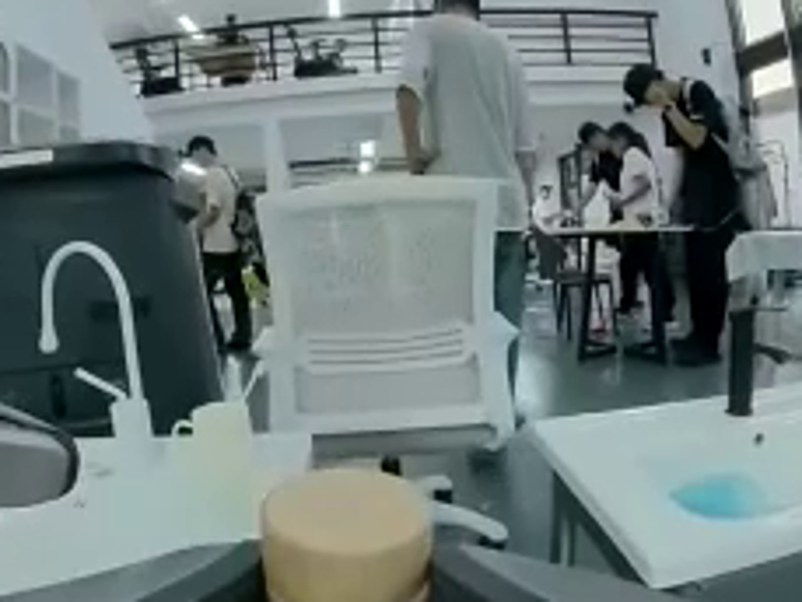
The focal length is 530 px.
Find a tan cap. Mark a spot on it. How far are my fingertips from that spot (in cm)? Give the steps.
Where the fingertips would meet: pixel (329, 542), depth ≈ 10.7 cm
Tan cap: pixel (348, 533), depth ≈ 9.7 cm
Ahead = object depth − fingertip depth = 9.7 − 10.7 = -1.0 cm
Right of the fingertips ≈ 0.4 cm
Down from the fingertips ≈ -0.7 cm
Straight-line distance = √(ahead² + right² + down²) = √((-1.0)² + 0.4² + (-0.7)²) = 1.3 cm
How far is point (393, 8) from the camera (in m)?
6.129
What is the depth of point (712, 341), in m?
2.709
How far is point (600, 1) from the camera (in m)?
6.043
